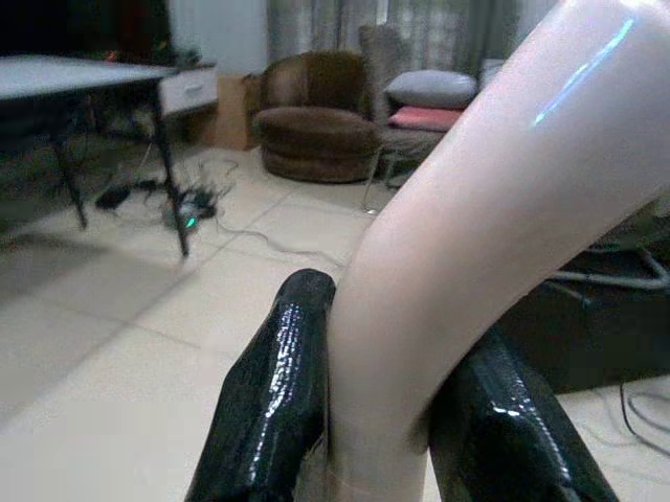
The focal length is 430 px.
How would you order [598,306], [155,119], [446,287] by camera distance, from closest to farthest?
[446,287] < [598,306] < [155,119]

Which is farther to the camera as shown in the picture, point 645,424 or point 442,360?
point 645,424

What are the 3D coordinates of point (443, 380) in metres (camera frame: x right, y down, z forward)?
(0.017, 0.021, 0.067)

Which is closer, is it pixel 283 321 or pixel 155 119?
pixel 283 321

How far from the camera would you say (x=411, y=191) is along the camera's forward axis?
6.3cm

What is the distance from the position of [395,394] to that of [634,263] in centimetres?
117.2

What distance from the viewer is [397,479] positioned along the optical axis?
0.078 m

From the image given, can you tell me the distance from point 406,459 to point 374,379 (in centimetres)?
2.1

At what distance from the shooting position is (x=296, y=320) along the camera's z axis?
6.8 cm

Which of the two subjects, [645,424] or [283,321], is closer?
[283,321]

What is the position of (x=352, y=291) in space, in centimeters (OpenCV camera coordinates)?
(0.3, 0.7, 6.6)

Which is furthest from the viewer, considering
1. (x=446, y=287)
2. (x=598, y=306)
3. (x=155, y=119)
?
(x=155, y=119)

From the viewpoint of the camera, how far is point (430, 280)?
59 mm

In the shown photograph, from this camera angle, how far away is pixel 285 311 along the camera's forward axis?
0.070 metres

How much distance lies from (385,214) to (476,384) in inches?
1.11

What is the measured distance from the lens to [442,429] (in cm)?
6.9

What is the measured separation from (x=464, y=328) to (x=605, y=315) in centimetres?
105.5

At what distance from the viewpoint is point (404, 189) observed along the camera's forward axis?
6.6 cm

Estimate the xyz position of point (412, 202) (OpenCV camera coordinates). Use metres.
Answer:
(0.011, -0.006, 0.062)

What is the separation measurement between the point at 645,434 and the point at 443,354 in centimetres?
121.2

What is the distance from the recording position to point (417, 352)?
0.062m

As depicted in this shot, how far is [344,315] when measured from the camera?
2.63 inches
